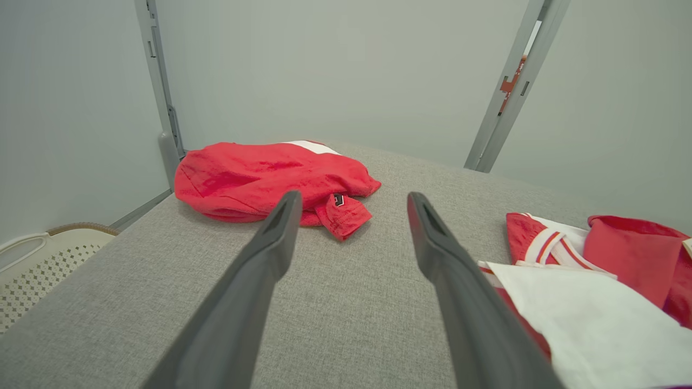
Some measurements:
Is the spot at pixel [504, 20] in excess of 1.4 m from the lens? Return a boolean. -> false
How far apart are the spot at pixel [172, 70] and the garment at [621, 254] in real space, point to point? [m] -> The garment at [621, 254] lies at a distance from the spot at pixel [172, 70] of about 1.072 m.
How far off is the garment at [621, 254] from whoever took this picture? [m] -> The garment at [621, 254] appears at a camera distance of 0.250 m.
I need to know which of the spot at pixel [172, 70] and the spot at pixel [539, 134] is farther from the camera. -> Between the spot at pixel [172, 70] and the spot at pixel [539, 134], the more distant from the lens is the spot at pixel [172, 70].
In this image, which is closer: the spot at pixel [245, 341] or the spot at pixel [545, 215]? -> The nearer to the camera, of the spot at pixel [245, 341] and the spot at pixel [545, 215], is the spot at pixel [245, 341].
